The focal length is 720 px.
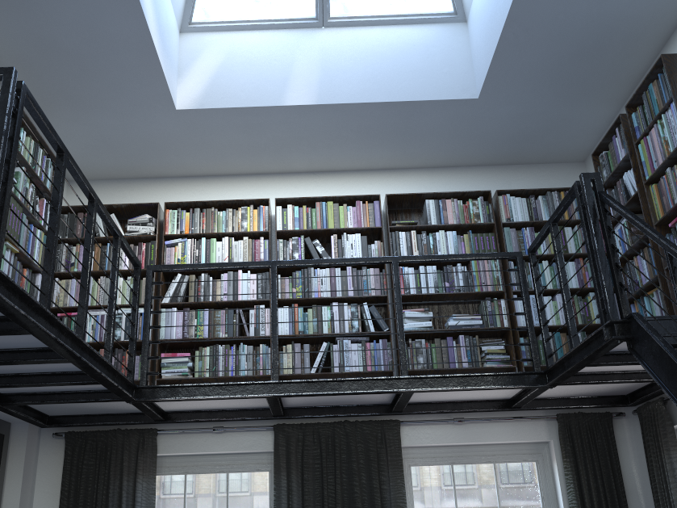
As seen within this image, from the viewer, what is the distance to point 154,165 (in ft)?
19.5

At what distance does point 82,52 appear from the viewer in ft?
14.9

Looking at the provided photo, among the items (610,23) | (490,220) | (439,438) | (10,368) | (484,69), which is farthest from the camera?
(490,220)

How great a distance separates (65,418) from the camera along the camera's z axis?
533 centimetres

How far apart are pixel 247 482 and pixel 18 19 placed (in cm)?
356

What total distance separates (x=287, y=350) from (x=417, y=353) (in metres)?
0.97

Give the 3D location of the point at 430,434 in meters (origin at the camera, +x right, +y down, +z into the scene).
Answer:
(0.68, 1.35, 5.40)

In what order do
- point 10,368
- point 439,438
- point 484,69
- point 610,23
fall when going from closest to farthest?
1. point 10,368
2. point 610,23
3. point 484,69
4. point 439,438

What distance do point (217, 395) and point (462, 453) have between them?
2039mm

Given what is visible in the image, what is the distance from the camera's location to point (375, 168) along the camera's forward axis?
620 centimetres

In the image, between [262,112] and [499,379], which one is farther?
[262,112]

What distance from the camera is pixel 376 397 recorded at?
516 centimetres

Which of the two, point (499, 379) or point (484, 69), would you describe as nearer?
point (499, 379)

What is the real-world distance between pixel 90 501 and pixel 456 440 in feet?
8.84

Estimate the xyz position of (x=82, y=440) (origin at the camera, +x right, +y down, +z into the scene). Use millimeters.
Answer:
(-1887, 1375, 5229)

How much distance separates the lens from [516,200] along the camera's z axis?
5838mm

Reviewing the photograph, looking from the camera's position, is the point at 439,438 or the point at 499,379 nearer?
the point at 499,379

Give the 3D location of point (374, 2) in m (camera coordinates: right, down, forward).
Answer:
(0.27, -1.92, 5.44)

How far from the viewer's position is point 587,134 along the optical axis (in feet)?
19.2

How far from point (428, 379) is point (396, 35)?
8.61 ft

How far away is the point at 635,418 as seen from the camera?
18.0 feet

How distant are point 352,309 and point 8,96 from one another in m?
3.24

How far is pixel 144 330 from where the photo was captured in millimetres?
4685
